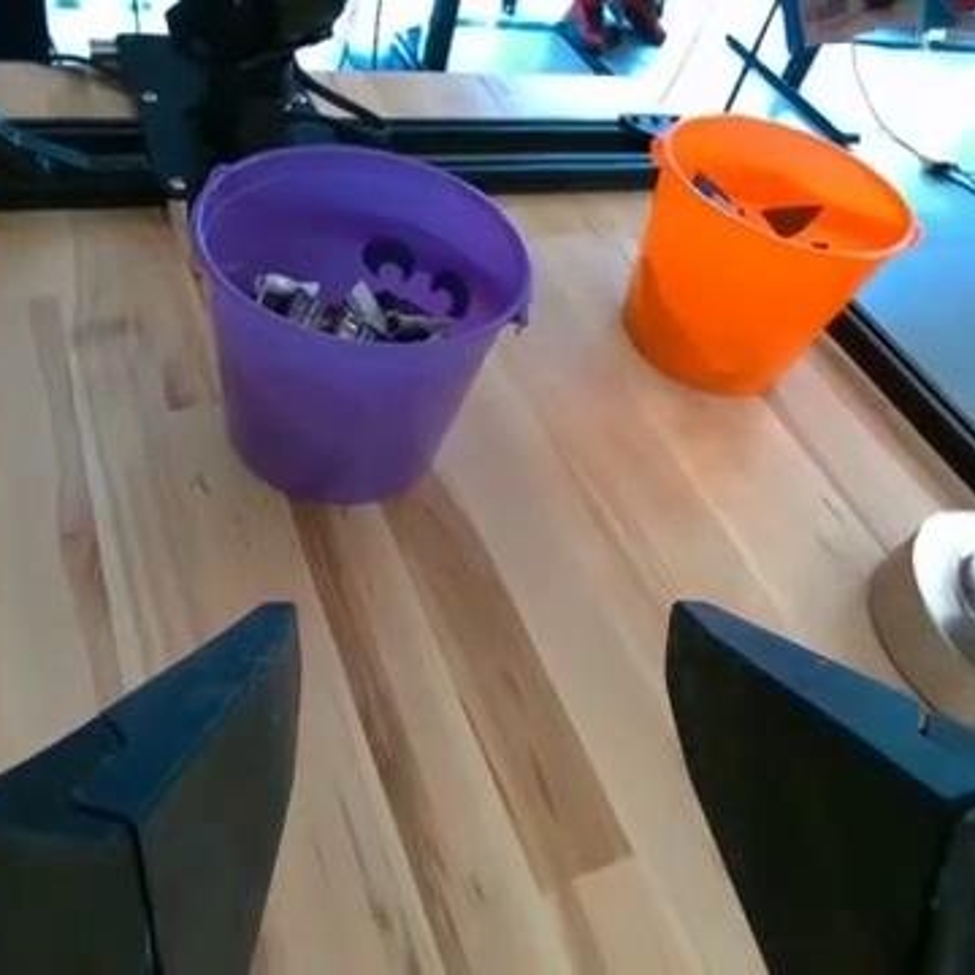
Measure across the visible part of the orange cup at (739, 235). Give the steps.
Actual size ≈ 17.3 cm
Endpoints: (634, 339), (834, 144)
Size in the image = √((834 - 634)² + (339 - 144)²) = 279 px
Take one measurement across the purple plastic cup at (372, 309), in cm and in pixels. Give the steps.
Actual size ≈ 17.0 cm
Endpoints: (341, 146), (406, 489)
Size in the image = √((406 - 341)² + (489 - 146)²) = 349 px
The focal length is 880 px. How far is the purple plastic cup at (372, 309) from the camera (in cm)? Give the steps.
Distance from the camera = focal length × actual size / size in the image = 880 × 17.0 / 349 = 42.9 cm
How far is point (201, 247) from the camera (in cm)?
35.2
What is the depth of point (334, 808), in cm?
33.6
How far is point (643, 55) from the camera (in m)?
3.14
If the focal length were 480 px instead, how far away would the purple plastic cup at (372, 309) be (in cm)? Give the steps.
Distance from the camera = focal length × actual size / size in the image = 480 × 17.0 / 349 = 23.4 cm
